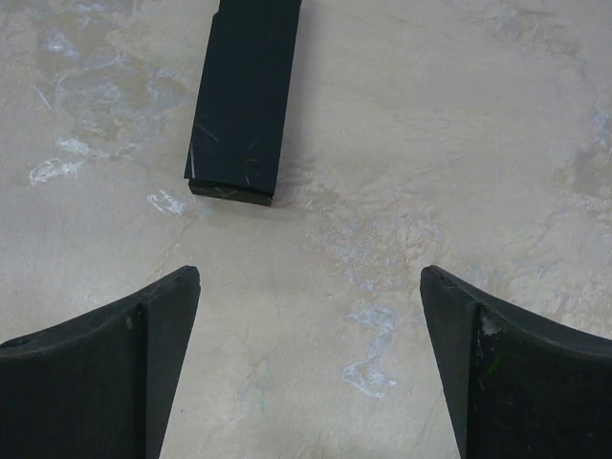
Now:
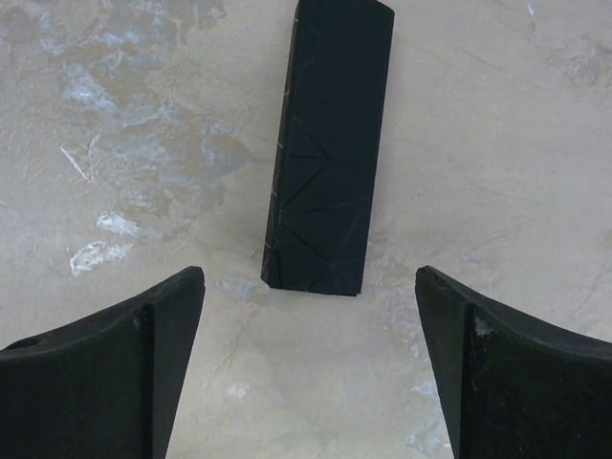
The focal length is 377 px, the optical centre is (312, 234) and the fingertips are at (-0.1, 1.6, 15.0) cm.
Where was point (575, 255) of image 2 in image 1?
[521, 192]
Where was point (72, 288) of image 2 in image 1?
[28, 195]
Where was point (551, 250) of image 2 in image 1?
[492, 185]
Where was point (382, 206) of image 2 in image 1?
[310, 138]
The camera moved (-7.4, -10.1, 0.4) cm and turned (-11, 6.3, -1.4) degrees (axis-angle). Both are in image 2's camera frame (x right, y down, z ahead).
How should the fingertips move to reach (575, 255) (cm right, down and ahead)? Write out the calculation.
In image 1: (521, 192)
Lens distortion: small
Without the rotation = (521, 192) rotated by (11, -6.3, 1.4) degrees = (478, 125)
Parallax in y = 125 - 255 = -130 px
Pixels from centre = 125 - 234 = -109 px
Depth = (focal length × move down - pixels from centre × move ahead) / parallax = (377 × (-10.1) - (-109) × 0.4) / (-130) = (-3807.7 - (-43.6)) / (-130) = -3764.1 / (-130) = 29.0 cm
Right of the camera ≈ 20.5 cm
Down from the camera ≈ 1.7 cm
Offset = (right, down, depth) - fingertips = (20.5, 1.7, 29.0) - (-0.1, 1.6, 15.0) = (20.6, 0.1, 14.0) cm
Is that point where the fingertips would close? no
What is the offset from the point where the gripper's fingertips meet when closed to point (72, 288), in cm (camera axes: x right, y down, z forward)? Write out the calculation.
In image 1: (28, 195)
Lens distortion: small
Without the rotation = (28, 195) rotated by (11, -6.3, 1.4) degrees = (-56, 103)
Parallax in y = 103 - 288 = -185 px
Pixels from centre = 103 - 234 = -131 px
Depth = (focal length × move down - pixels from centre × move ahead) / parallax = (377 × (-10.1) - (-131) × 0.4) / (-185) = (-3807.7 - (-52.4)) / (-185) = -3755.3 / (-185) = 20.3 cm
Right of the camera ≈ -13.1 cm
Down from the camera ≈ 2.9 cm
Offset = (right, down, depth) - fingertips = (-13.1, 2.9, 20.3) - (-0.1, 1.6, 15.0) = (-13.0, 1.3, 5.3) cm
Is that point where the fingertips would close? no
